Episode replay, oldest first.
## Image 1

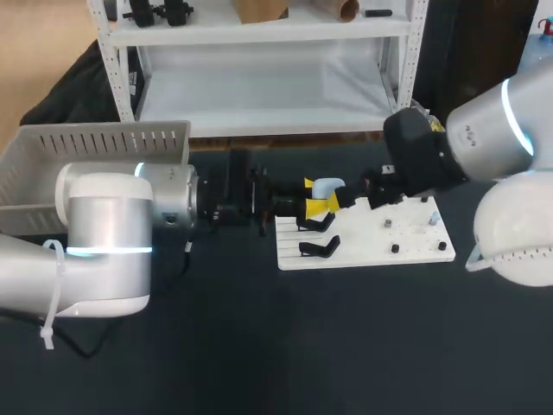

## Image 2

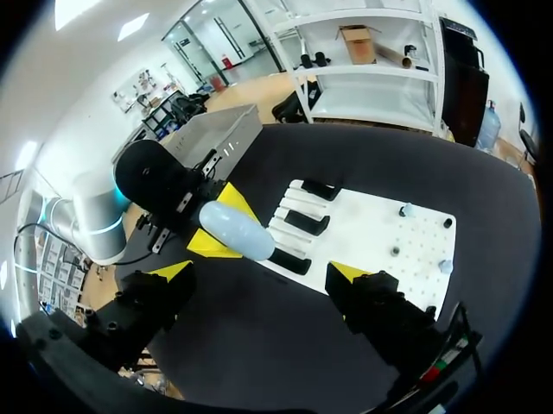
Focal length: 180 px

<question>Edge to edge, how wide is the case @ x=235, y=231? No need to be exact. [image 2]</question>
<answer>24 mm.</answer>
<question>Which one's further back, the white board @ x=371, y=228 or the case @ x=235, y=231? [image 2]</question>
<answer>The white board.</answer>
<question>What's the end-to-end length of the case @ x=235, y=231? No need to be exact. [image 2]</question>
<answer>57 mm.</answer>
